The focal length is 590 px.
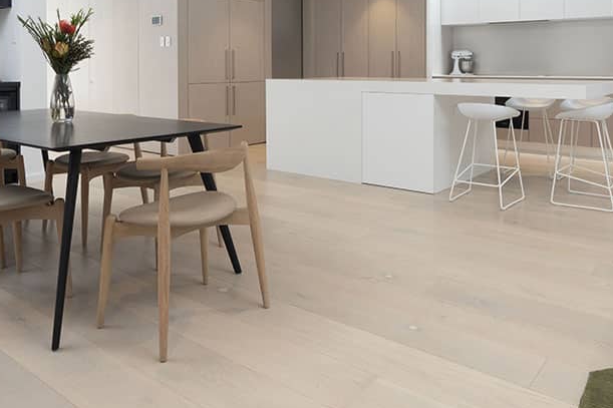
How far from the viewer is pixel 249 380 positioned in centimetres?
194

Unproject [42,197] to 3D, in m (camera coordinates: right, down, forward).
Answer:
(-1.07, -0.03, 2.58)

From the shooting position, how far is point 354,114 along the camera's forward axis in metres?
4.96

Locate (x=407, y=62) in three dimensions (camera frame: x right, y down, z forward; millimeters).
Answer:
(1372, -1908, 7735)

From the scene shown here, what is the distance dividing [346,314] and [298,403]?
2.16 ft

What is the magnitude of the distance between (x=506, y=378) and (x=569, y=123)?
5.28 metres

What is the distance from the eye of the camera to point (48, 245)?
3511mm

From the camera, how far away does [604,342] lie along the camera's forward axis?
6.77 ft

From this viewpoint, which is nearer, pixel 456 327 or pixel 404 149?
pixel 456 327

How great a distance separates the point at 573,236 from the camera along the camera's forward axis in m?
3.35

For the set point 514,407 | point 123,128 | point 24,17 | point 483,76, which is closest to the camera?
point 514,407

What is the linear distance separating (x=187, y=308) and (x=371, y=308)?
0.76 m

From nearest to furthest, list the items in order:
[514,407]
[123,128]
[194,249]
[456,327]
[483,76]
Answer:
[514,407] < [456,327] < [123,128] < [194,249] < [483,76]

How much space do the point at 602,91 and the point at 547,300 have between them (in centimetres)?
195

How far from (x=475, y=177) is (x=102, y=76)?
5.33m

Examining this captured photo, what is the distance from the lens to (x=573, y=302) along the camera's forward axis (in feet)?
7.96

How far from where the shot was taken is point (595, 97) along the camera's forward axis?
3724mm

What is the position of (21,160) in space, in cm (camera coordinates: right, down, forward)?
(-153, -25, 340)

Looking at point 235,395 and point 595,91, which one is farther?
point 595,91

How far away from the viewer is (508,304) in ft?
7.98

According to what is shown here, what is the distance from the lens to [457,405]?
1.74 m

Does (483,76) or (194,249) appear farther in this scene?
(483,76)

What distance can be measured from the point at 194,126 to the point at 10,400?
1.40m
